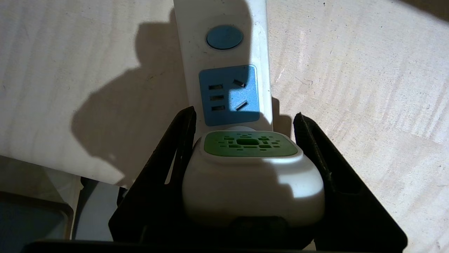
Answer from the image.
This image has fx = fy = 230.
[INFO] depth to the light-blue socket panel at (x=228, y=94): 0.121 metres
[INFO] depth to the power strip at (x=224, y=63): 0.120 metres
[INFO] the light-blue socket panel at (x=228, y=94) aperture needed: 0.031 metres
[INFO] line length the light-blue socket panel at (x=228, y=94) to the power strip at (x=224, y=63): 0.017 metres
